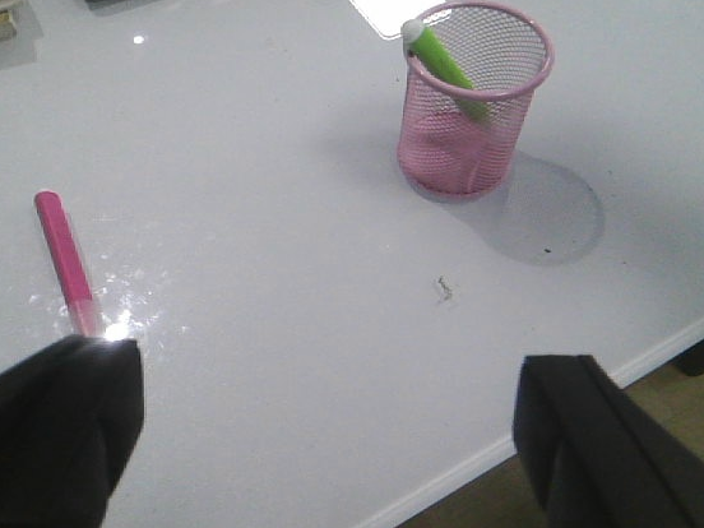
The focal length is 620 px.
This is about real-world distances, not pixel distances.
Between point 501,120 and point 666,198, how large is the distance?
14.8cm

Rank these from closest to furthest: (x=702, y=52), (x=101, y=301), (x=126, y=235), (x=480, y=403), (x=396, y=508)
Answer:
(x=396, y=508)
(x=480, y=403)
(x=101, y=301)
(x=126, y=235)
(x=702, y=52)

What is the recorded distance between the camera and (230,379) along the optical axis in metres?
0.36

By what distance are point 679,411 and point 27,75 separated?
1.11 m

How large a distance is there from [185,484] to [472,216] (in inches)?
9.60

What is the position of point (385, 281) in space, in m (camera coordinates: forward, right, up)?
(0.399, 0.022, -0.011)

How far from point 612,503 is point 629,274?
36.0 cm

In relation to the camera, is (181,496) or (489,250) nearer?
(181,496)

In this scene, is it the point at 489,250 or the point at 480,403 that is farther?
the point at 489,250

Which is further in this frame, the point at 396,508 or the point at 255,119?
the point at 255,119

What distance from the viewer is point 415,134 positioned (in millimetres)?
410

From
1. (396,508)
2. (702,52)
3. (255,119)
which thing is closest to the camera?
(396,508)

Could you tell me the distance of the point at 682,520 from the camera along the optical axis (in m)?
0.07

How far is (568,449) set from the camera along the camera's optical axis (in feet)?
0.29

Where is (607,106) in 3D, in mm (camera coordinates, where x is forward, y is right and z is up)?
(482, 195, 121)

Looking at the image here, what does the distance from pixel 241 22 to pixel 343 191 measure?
204 millimetres

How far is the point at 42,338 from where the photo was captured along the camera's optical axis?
0.37 metres

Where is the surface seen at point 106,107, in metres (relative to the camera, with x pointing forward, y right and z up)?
(0.476, -0.189, 0.120)

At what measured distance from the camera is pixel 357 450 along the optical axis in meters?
0.34

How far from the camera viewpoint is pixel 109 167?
0.45m

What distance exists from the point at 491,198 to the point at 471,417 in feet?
0.52

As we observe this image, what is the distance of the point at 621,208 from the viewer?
0.43 meters

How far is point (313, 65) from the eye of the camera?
504 mm
